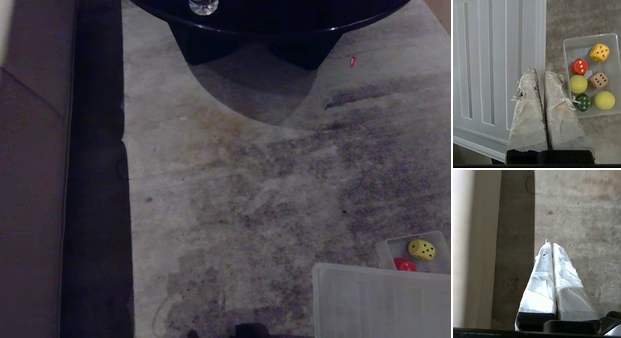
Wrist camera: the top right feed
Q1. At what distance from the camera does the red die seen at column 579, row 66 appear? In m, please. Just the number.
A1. 0.565

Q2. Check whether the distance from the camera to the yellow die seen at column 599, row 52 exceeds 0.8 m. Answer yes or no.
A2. no

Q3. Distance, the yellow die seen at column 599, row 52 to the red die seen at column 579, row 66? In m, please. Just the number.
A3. 0.084

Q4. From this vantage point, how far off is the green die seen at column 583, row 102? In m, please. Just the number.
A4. 0.561

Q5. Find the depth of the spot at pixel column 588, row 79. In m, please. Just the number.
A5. 0.606

